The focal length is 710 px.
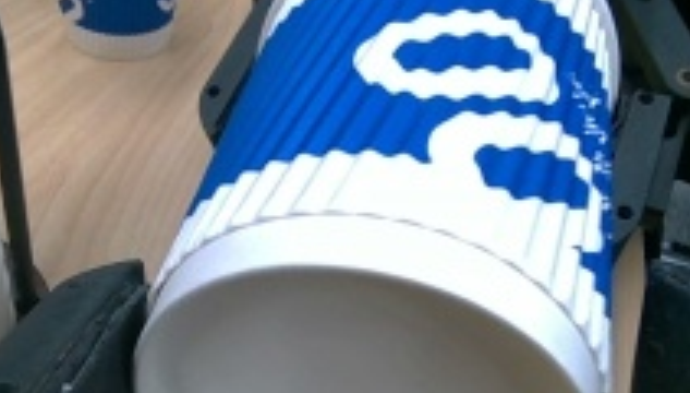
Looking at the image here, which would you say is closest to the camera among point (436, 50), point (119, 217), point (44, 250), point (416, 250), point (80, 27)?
point (416, 250)

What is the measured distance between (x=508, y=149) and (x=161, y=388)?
0.05 metres

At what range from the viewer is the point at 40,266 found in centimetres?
27.2

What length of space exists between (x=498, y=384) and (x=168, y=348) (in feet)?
0.12

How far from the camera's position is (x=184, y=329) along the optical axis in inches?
2.90

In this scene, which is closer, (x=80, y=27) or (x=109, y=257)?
(x=109, y=257)

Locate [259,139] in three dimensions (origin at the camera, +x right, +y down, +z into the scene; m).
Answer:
(-0.010, -0.006, 0.080)

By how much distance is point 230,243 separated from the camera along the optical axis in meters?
0.07

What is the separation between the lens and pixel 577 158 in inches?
3.28

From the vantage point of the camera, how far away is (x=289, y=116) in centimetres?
8.1

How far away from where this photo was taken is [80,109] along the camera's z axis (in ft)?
1.15

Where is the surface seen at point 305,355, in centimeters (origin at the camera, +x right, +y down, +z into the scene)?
(-0.4, 1.7, 7.3)

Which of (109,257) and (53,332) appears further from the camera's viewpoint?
(109,257)

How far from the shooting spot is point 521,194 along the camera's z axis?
0.07 meters

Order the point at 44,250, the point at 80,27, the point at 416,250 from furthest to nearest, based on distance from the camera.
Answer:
the point at 80,27
the point at 44,250
the point at 416,250

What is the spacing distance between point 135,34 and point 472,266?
35.3 centimetres

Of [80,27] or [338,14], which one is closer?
[338,14]

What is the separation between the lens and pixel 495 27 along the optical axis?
3.60 inches

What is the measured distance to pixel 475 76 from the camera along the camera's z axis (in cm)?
8.4

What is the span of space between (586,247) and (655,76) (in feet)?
0.30

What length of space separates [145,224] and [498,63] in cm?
23.9

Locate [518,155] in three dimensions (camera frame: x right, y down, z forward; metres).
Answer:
(0.018, -0.004, 0.077)

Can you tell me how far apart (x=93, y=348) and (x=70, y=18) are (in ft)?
1.13
